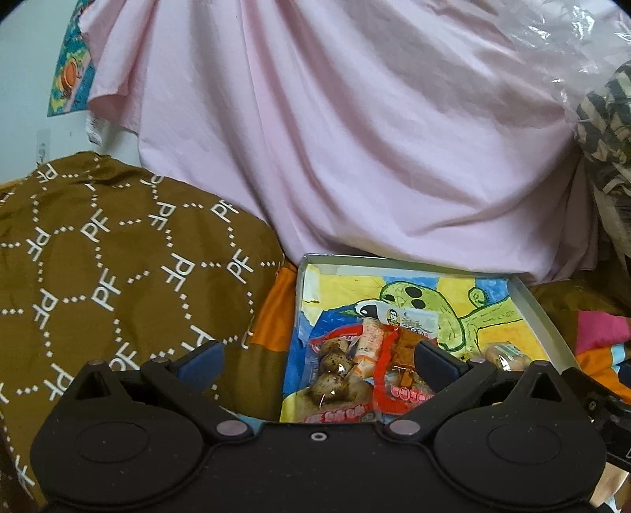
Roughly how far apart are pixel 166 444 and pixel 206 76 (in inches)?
16.80

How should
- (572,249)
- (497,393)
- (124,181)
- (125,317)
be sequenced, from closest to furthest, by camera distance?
1. (497,393)
2. (125,317)
3. (124,181)
4. (572,249)

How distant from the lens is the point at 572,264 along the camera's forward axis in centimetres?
40.0

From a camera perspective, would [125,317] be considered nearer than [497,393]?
No

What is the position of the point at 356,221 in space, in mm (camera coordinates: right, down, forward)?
(50, -67, 386)

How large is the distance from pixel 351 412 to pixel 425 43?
0.474 m

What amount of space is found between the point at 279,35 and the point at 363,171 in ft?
0.814

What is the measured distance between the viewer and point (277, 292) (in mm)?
353

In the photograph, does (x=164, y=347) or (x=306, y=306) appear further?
(x=306, y=306)

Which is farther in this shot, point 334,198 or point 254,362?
point 334,198

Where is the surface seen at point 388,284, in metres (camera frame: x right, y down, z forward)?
(0.099, 0.017, 0.414)

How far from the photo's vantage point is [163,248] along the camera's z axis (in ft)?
0.832

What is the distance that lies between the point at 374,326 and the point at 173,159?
1.144 ft

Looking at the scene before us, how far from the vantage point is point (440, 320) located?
367 millimetres

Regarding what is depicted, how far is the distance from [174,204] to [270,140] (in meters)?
0.162

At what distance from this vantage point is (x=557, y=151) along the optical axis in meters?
0.354

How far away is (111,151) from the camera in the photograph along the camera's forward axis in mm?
419

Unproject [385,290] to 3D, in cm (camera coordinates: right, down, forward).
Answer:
(9.3, 2.5, 40.5)

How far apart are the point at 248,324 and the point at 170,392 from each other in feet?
0.721

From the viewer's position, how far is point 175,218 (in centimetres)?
27.5

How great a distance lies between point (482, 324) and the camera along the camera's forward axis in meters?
0.363

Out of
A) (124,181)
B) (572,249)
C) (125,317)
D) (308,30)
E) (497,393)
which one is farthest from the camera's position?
(572,249)

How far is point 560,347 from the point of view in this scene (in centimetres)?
29.1
